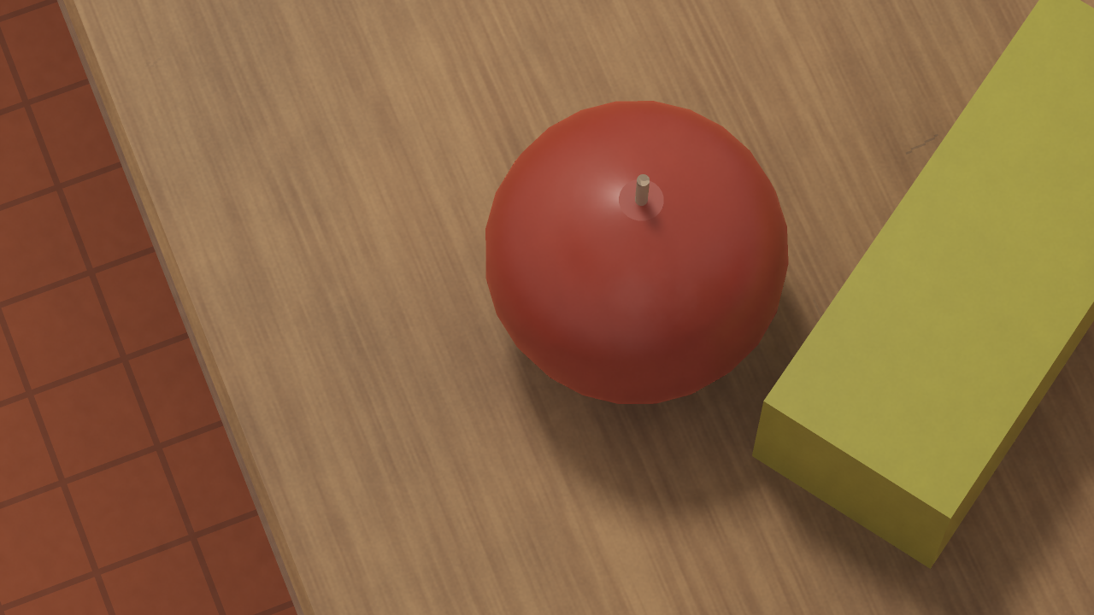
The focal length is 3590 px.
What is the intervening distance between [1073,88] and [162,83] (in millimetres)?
194

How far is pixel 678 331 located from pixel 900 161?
3.48 inches

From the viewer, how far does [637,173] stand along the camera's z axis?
0.705 m

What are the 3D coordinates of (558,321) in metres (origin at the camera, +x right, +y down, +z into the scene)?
(0.002, 0.003, 0.707)

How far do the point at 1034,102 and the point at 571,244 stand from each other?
0.105 meters

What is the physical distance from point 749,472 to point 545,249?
73mm

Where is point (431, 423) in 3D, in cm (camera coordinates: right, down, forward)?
(-2.4, 2.4, 74.6)

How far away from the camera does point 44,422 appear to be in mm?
1580

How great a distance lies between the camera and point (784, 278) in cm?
72.3

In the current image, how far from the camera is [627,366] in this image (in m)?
0.709

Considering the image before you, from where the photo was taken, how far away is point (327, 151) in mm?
767

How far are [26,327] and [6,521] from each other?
90 mm

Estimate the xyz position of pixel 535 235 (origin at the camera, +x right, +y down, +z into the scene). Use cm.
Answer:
(-0.2, -1.4, 70.7)

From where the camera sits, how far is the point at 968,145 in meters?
0.731

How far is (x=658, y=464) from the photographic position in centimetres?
74.4

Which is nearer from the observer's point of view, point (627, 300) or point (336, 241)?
point (627, 300)

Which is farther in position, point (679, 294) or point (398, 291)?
point (398, 291)

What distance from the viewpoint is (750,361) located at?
75.2cm

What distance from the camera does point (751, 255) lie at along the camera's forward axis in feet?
2.325

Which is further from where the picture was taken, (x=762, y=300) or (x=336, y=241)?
(x=336, y=241)

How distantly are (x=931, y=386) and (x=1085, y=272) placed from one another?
0.040 meters
